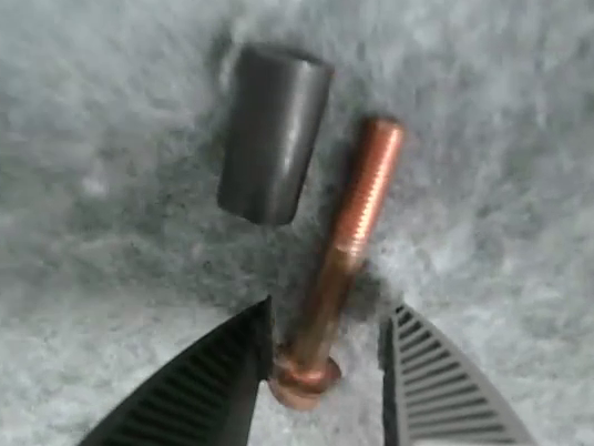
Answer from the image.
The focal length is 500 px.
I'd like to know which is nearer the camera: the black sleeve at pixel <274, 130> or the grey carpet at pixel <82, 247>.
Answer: The black sleeve sits closer.
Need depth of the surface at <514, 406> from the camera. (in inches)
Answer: Approximately 5.5 inches.
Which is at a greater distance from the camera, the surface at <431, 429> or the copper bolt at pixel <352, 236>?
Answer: The copper bolt at pixel <352, 236> is farther.
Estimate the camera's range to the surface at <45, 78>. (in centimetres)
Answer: Somewhere near 11.0 centimetres.
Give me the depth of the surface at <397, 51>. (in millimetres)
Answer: 105 millimetres from the camera.
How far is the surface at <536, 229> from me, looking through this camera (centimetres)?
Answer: It's about 11.8 centimetres away.
